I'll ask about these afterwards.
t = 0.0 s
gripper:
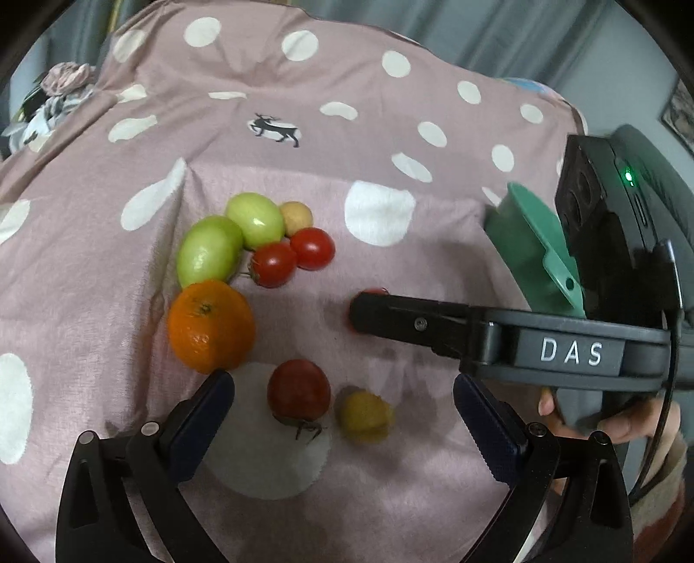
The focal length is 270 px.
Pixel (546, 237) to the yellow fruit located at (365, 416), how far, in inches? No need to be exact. Approx. 15 inches
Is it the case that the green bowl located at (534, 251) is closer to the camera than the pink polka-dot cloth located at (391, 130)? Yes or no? Yes
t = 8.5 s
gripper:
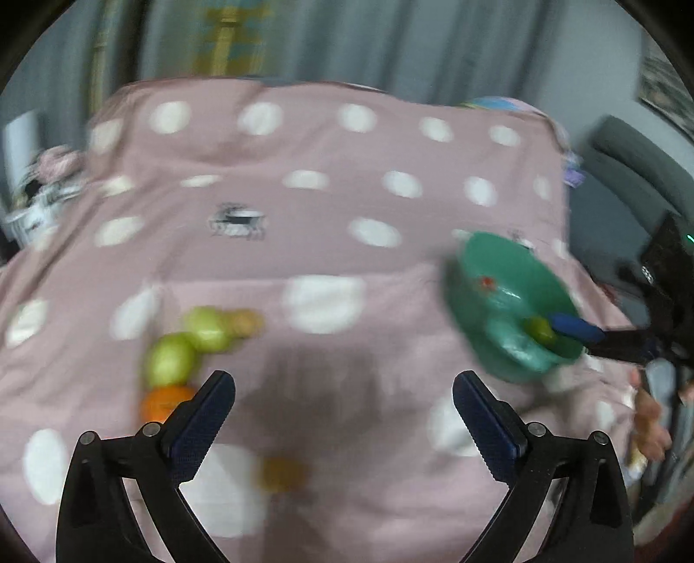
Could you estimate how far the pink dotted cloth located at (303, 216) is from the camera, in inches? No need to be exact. Approx. 15 inches
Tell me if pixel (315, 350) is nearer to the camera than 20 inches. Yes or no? Yes
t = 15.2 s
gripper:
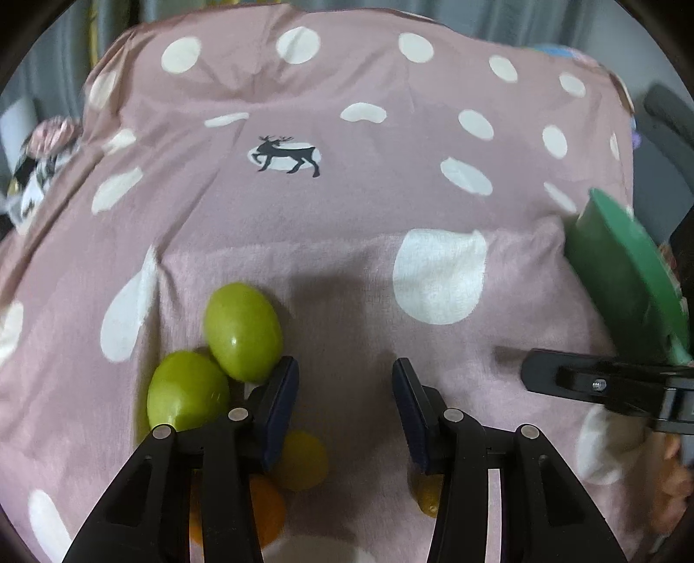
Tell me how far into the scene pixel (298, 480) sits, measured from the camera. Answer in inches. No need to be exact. Approx. 3 inches
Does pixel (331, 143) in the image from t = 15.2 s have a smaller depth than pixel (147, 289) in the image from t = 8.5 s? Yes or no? No
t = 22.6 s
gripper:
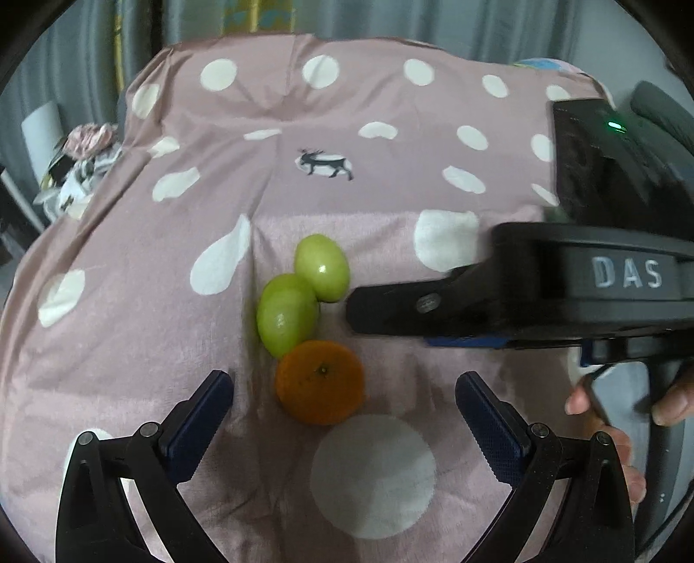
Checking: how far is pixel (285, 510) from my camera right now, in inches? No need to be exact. Approx. 4 inches
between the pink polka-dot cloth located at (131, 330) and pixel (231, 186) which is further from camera Pixel (231, 186)
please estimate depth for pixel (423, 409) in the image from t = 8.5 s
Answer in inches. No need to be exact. Approx. 8 inches
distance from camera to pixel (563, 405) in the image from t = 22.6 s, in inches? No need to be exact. Approx. 5 inches
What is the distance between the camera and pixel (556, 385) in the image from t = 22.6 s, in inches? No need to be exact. Approx. 6 inches
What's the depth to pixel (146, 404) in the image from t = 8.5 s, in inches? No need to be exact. Approx. 5 inches
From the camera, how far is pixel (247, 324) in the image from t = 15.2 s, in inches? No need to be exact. Approx. 4 inches
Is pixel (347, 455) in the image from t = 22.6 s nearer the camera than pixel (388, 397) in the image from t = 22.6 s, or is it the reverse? Pixel (347, 455) in the image from t = 22.6 s
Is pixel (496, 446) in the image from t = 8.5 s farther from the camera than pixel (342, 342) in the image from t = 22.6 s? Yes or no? No
